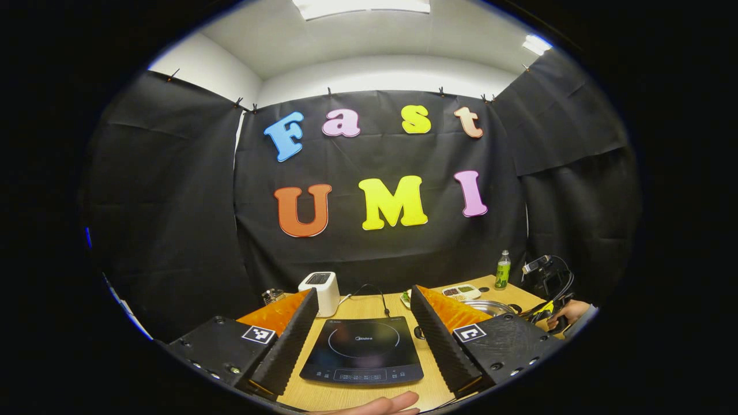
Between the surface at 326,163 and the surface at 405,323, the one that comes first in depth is the surface at 405,323.
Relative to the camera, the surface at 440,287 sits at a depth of 0.772 m.
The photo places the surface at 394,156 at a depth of 0.950 m.
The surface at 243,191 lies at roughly 0.900 m from the camera.
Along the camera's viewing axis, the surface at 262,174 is 0.927 m out.
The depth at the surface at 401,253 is 0.876 m.
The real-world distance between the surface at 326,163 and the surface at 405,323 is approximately 0.907 m.
